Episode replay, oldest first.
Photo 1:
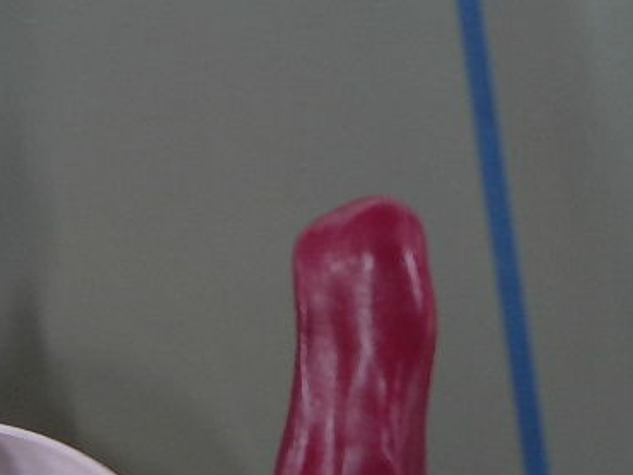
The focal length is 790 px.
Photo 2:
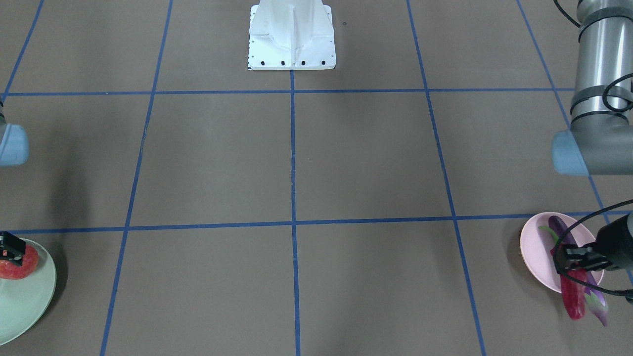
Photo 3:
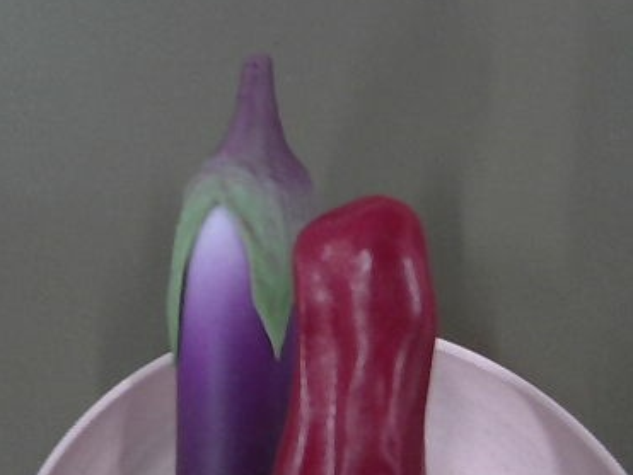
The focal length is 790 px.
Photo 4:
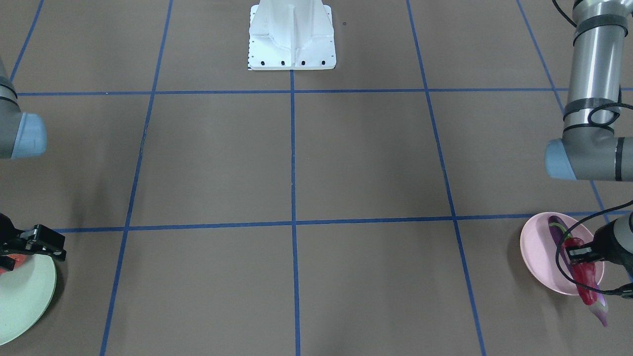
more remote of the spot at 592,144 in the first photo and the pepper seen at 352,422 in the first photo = spot at 592,144 in the first photo
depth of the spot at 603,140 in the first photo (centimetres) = 34.0
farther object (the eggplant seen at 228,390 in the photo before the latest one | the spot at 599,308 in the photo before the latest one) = spot at 599,308 in the photo before the latest one
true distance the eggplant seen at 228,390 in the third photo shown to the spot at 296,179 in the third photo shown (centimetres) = 5.4
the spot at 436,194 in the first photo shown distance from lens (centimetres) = 33.3
